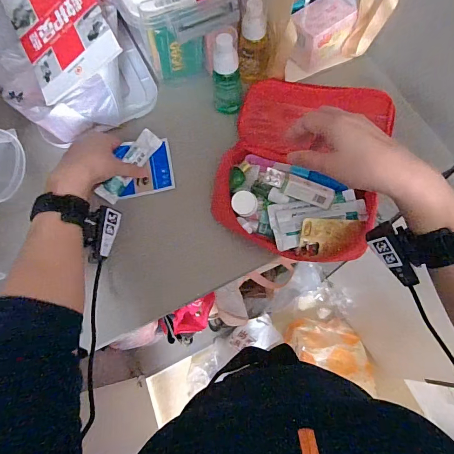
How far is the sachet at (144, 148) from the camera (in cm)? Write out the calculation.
Opposite edges: (152, 132), (126, 163)
True size ≈ 6.5 cm
Size in the image = √((152 - 126)² + (163 - 132)²) = 40 px
Focal length ≈ 340 px
Distance from the camera = focal length · true size / size in the image = 340 · 6.5 / 40 = 55.2 cm
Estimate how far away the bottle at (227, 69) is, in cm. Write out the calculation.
Opposite edges: (224, 32), (229, 115)
True size ≈ 12.3 cm
Size in the image = √((229 - 224)² + (115 - 32)²) = 83 px
Distance from the camera = focal length · true size / size in the image = 340 · 12.3 / 83 = 50.4 cm
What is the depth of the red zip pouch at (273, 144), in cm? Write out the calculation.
Opposite edges: (211, 197), (377, 197)
True size ≈ 24.4 cm
Size in the image = 377 - 211 = 166 px
Distance from the camera = focal length · true size / size in the image = 340 · 24.4 / 166 = 50.0 cm
